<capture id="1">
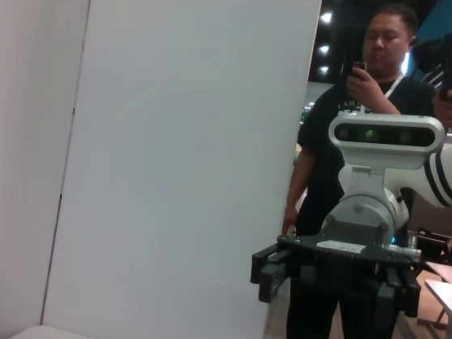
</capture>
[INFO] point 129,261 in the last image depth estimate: 849 mm
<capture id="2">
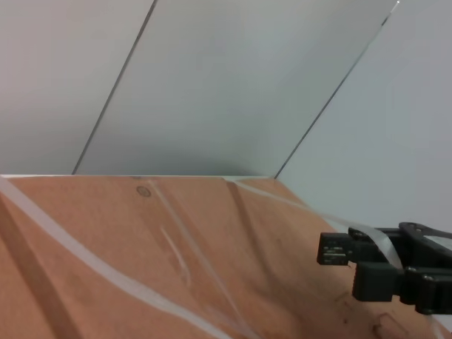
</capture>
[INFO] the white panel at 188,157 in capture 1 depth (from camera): 812 mm
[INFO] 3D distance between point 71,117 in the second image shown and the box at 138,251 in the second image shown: 404 mm
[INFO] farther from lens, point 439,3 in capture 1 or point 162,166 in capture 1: point 439,3 in capture 1
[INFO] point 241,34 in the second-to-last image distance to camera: 781 mm
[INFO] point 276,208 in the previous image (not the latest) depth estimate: 779 mm
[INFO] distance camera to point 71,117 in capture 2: 601 mm
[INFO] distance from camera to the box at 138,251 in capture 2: 246 mm
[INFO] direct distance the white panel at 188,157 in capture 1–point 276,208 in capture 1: 166 mm
